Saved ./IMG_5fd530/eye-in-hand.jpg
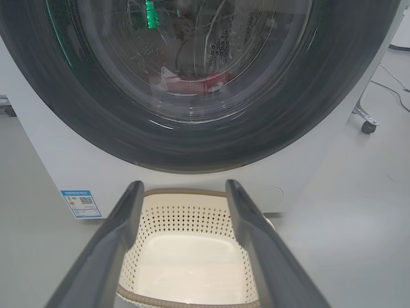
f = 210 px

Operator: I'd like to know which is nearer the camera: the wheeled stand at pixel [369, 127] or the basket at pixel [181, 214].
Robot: basket
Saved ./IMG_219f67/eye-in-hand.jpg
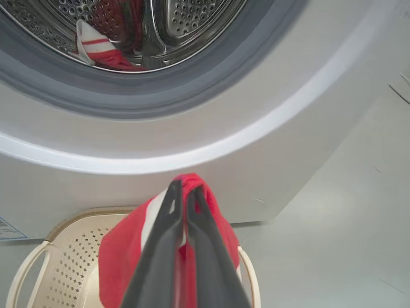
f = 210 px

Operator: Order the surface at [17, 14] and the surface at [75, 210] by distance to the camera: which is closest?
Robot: surface at [17, 14]
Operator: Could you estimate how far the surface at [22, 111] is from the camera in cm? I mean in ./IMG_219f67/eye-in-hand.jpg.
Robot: 18.0
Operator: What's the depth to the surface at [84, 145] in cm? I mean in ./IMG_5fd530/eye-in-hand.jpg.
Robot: 33.6
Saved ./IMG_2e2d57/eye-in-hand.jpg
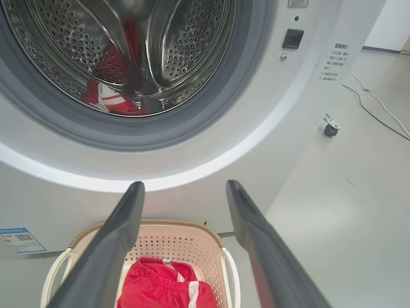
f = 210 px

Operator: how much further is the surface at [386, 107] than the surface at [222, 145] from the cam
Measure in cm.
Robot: 99.1
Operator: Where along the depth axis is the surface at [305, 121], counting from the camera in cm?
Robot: 31.3
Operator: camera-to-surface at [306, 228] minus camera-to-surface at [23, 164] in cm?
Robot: 33.5
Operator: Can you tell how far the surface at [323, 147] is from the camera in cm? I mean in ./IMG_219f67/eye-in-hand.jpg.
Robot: 29.2
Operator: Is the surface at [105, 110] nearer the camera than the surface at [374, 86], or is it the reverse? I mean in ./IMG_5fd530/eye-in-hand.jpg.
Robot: surface at [105, 110]
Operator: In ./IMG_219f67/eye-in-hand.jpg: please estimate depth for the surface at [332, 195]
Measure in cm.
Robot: 57.5
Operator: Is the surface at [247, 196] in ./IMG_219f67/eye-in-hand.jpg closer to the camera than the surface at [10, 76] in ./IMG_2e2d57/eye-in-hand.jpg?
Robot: nope
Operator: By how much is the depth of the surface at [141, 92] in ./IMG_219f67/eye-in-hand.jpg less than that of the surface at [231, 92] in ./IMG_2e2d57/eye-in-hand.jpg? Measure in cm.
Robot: 6.6
